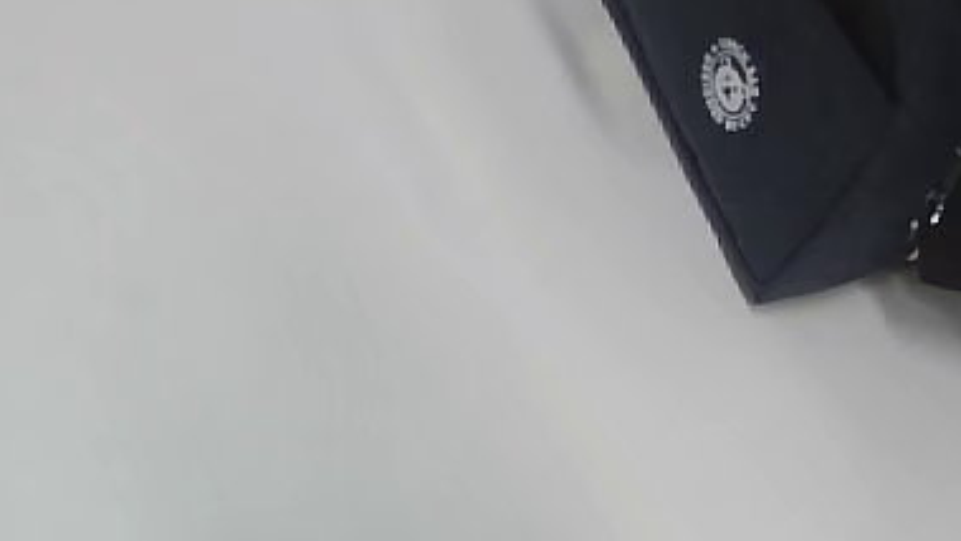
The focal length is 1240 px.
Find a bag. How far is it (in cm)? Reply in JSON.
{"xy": [840, 46], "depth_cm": 42.1}
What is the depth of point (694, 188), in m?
0.548
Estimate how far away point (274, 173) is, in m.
0.540
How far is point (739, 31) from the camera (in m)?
0.467
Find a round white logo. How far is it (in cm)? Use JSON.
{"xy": [727, 64], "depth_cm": 48.1}
